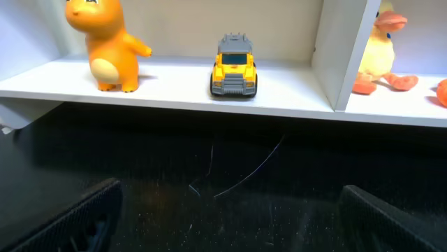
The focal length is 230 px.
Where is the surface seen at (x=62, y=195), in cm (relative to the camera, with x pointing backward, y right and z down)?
(-29.1, -20.2, 8.9)

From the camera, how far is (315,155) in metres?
0.347

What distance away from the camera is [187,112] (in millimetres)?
456

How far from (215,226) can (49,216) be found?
0.207 metres

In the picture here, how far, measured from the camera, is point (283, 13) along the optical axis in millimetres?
400

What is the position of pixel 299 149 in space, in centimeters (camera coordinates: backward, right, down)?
(-35.9, 12.9, 3.5)

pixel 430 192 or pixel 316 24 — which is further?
pixel 316 24

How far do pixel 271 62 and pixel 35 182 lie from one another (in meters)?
0.427

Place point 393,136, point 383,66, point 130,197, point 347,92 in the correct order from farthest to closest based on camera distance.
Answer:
point 393,136, point 383,66, point 130,197, point 347,92

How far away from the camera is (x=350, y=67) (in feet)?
0.822

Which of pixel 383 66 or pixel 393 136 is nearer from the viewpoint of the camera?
pixel 383 66

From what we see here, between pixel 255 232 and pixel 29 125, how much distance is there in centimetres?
46.5

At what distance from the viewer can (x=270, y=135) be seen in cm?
39.2

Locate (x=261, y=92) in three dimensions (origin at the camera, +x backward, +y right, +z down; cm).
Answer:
(-32.6, 6.3, -4.8)

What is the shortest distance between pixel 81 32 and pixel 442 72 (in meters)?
0.550

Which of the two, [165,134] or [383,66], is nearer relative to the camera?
[383,66]

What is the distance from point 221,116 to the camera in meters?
0.443

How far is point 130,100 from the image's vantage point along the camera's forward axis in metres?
0.319

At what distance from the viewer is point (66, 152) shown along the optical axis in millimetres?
365

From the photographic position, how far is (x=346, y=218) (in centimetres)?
9.2

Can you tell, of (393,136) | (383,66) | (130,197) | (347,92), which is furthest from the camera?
(393,136)

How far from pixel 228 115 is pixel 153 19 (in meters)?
0.240

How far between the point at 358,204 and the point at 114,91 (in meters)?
0.335
